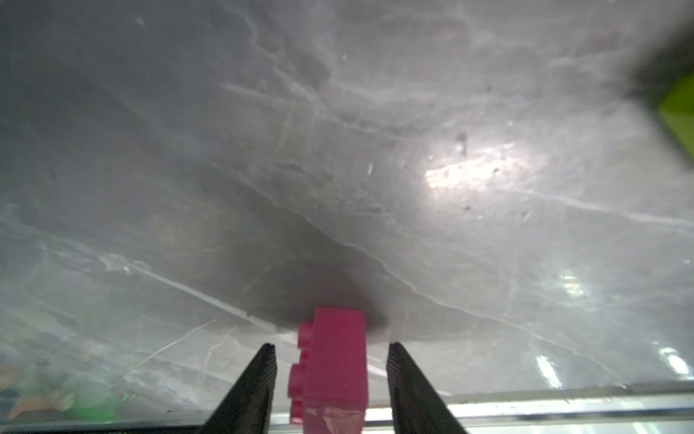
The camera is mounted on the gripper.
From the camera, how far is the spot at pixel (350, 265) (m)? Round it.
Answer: 0.08 m
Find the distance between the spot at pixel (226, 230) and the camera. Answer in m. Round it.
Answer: 0.08 m
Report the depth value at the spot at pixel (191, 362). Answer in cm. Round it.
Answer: 12 cm
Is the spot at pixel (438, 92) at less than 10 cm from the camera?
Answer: Yes
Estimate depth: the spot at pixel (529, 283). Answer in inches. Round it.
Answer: 3 in
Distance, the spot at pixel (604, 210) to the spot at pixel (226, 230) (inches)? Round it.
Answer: 5 in
